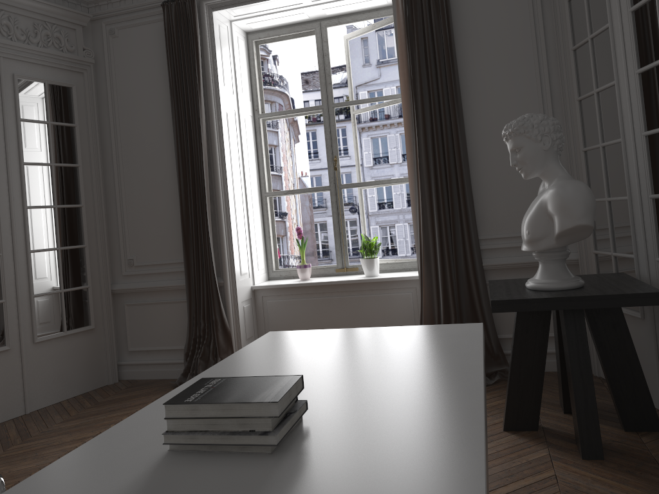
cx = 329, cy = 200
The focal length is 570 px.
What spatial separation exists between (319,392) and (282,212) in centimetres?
659

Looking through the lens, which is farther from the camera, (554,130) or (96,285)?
(96,285)

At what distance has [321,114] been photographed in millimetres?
8086

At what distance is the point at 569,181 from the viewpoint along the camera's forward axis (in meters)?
2.74

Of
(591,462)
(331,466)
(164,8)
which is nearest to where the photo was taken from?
(331,466)

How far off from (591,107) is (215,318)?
3.11 m

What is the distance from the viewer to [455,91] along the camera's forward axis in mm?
4112

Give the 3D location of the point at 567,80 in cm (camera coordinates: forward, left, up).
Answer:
(383, -160, 81)

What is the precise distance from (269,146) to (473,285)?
472 centimetres

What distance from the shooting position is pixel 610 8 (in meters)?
3.23

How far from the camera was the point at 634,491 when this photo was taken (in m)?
2.30

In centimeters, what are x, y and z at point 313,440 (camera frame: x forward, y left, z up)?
(120, 3, -51)

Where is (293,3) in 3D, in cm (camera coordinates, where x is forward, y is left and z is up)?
(477, 30, 165)

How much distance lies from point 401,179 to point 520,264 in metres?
1.34

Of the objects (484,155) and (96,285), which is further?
(96,285)

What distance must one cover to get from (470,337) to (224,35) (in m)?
3.71

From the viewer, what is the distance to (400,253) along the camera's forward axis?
309 inches

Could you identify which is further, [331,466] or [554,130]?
[554,130]

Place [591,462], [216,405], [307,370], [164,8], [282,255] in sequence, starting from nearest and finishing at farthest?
[216,405] → [307,370] → [591,462] → [164,8] → [282,255]

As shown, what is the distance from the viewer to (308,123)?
8.09m

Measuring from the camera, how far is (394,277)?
4596 millimetres

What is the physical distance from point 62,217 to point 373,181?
2.58 metres

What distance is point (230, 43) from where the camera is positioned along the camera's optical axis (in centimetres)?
500
